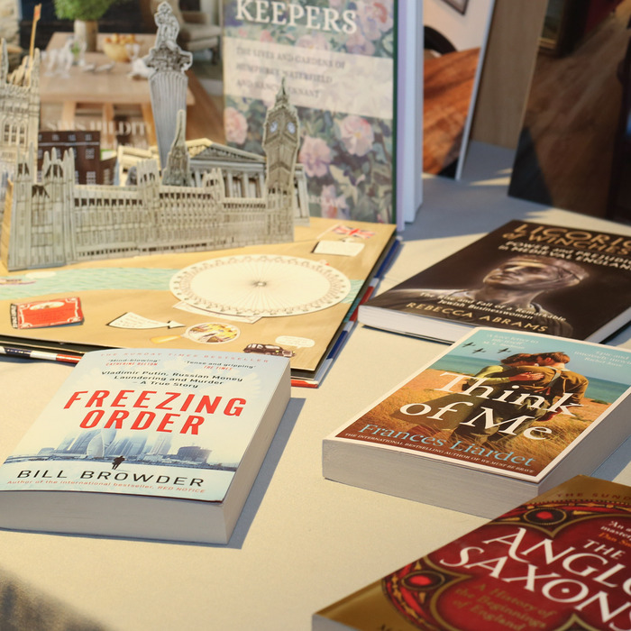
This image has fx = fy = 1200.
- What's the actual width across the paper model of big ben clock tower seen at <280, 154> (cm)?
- Side to side, the width of the paper model of big ben clock tower seen at <280, 154> is about 2.6 cm.
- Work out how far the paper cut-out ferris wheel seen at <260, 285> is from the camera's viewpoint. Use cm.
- The z-distance from the camera to the paper cut-out ferris wheel seen at <260, 285> is 91.2 cm.
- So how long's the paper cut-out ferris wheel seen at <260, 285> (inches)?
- At its longest, the paper cut-out ferris wheel seen at <260, 285> measures roughly 5.4 in.
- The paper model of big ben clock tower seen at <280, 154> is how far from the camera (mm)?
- The paper model of big ben clock tower seen at <280, 154> sits 996 mm from the camera.
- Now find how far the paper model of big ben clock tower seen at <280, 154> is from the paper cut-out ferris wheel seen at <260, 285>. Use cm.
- Between the paper cut-out ferris wheel seen at <260, 285> and the paper model of big ben clock tower seen at <280, 154>, the distance is 14.0 cm.
